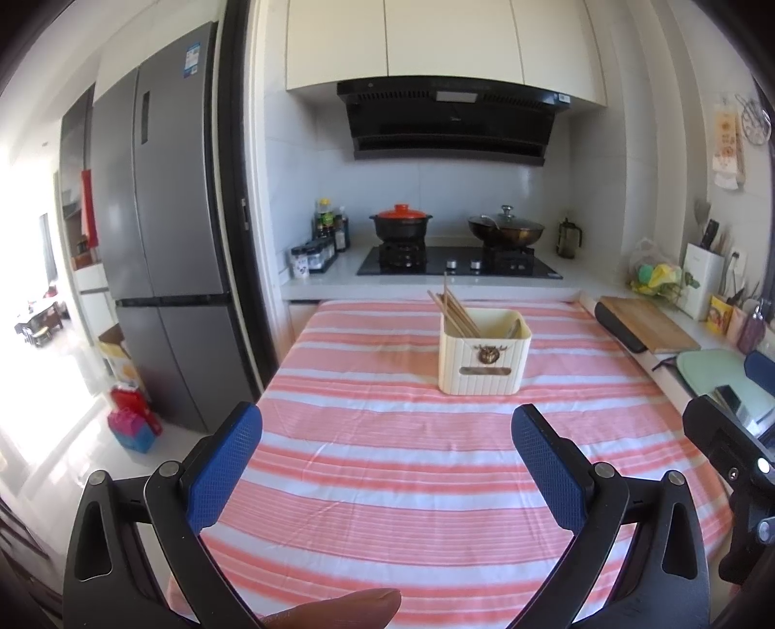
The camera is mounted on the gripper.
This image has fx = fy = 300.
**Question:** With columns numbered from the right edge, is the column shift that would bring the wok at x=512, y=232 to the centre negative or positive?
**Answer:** positive

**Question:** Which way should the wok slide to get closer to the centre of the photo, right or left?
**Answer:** left

